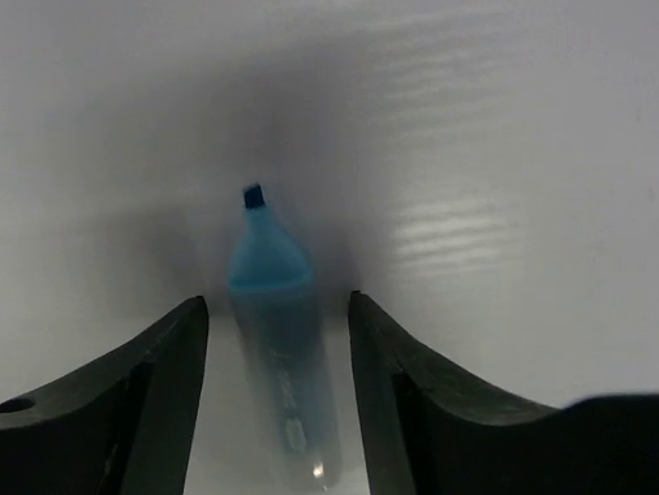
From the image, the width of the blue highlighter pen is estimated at 2.4 centimetres.
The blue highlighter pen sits 14.2 centimetres from the camera.
